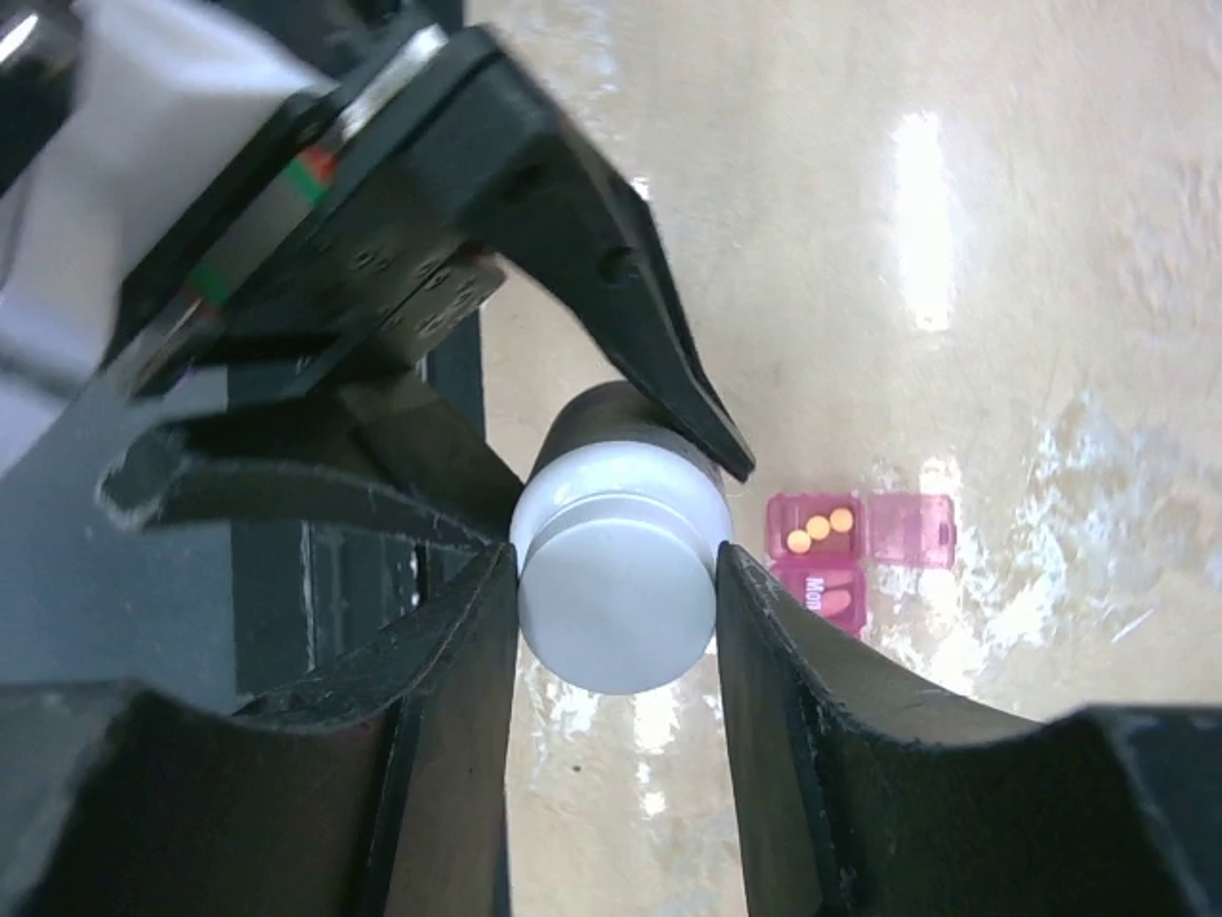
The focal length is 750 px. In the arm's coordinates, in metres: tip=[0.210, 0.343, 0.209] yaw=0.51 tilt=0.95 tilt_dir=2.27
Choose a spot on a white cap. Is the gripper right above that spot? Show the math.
White cap: at (615, 583)
Going straight down, the gripper lands at: (619, 560)
Error right in the image ≈ 0.001 m
Error up in the image ≈ -0.004 m
Image right, in the arm's axes = (cos(yaw), sin(yaw)) = (cos(0.51), sin(0.51)) = (0.873, 0.488)
Image up, in the arm's axes = (-sin(yaw), cos(yaw)) = (-0.488, 0.873)
Move = error right × image right + error up × image up = 0.001 × (0.873, 0.488) + (-0.004) × (-0.488, 0.873) = (0.003, -0.003) m
New position = tip + move = (0.210, 0.343) + (0.003, -0.003) = (0.213, 0.340) m
Length of the move = √(0.003² + (-0.003)²) = 0.004 m
Lined up (within 0.02 m)? 0.004 < 0.02, so yes
